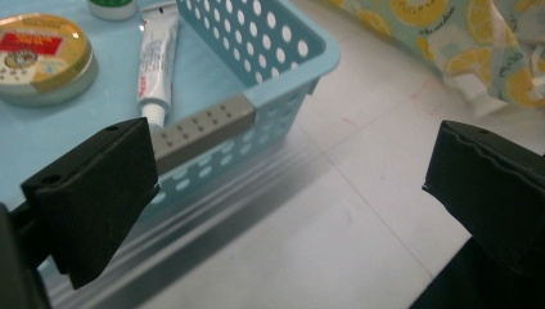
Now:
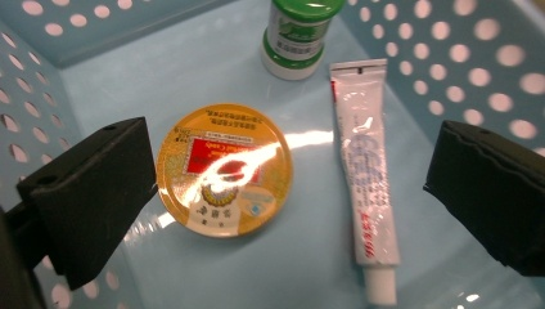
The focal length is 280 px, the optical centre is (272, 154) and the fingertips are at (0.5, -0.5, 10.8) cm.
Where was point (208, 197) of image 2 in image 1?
[9, 63]
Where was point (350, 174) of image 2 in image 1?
[141, 61]
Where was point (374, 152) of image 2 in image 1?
[158, 46]
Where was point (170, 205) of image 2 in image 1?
out of view
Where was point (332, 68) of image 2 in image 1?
[142, 10]
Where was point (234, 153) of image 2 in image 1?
[39, 40]
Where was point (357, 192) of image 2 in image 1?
[142, 67]
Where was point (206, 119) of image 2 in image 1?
[19, 22]
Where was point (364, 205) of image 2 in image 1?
[144, 72]
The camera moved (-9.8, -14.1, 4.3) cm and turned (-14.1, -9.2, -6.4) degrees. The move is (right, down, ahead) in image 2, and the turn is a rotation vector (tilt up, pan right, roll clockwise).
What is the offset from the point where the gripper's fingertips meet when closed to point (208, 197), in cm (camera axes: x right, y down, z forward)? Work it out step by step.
Match in image 1: (9, 63)
Lens distortion: small
Corrected for the turn = (9, 63) rotated by (14.1, 9.2, 6.4) degrees = (72, -31)
Shift in y = -31 - 197 = -228 px
Pixels from centre = -31 - 154 = -185 px
Depth = (focal length * move down - pixels from centre * move ahead) / shift = (280 * (-14.1) - (-185) * 4.3) / (-228) = (-3948 - (-795.5)) / (-228) = -3152.5 / (-228) = 13.8 cm
Right of the camera = (x - centre x) * depth / focal length = (208 - 272) * 13.8 / 280 = -3.2 cm
Down from the camera = (y - centre y) * depth / focal length = (197 - 154) * 13.8 / 280 = 2.1 cm
From the fingertips = (right, down, depth) - fingertips = (-3.2, 2.1, 13.8) - (0.5, -0.5, 10.8) = (-3.7, 2.6, 3.0) cm
Would the fingertips close on that exact spot? no
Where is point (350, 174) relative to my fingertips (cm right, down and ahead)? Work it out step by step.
Match in image 1: (141, 61)
Lens distortion: small
Corrected for the turn = (141, 61) rotated by (14.1, 9.2, 6.4) degrees = (195, -29)
Shift in y = -29 - 174 = -203 px
Pixels from centre = -29 - 154 = -183 px
Depth = (focal length * move down - pixels from centre * move ahead) / shift = (280 * (-14.1) - (-183) * 4.3) / (-203) = (-3948 - (-786.9)) / (-203) = -3161.1 / (-203) = 15.6 cm
Right of the camera = (x - centre x) * depth / focal length = (350 - 272) * 15.6 / 280 = 4.3 cm
Down from the camera = (y - centre y) * depth / focal length = (174 - 154) * 15.6 / 280 = 1.1 cm
From the fingertips = (right, down, depth) - fingertips = (4.3, 1.1, 15.6) - (0.5, -0.5, 10.8) = (3.8, 1.6, 4.8) cm
Would the fingertips close on that exact spot? no
